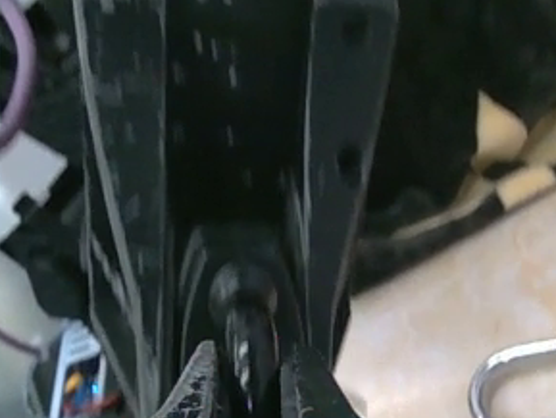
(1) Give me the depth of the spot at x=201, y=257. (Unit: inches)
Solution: 7.8
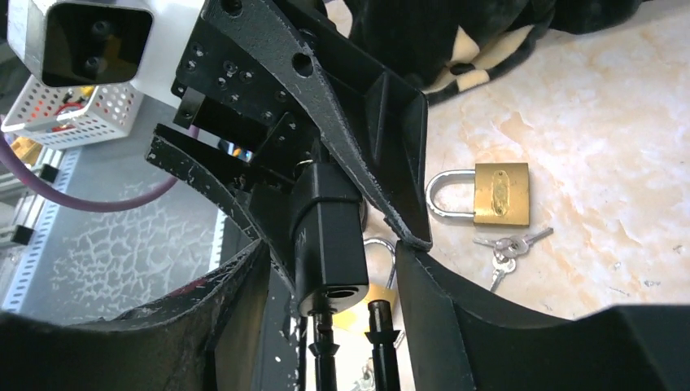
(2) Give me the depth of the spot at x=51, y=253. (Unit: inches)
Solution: 21.7
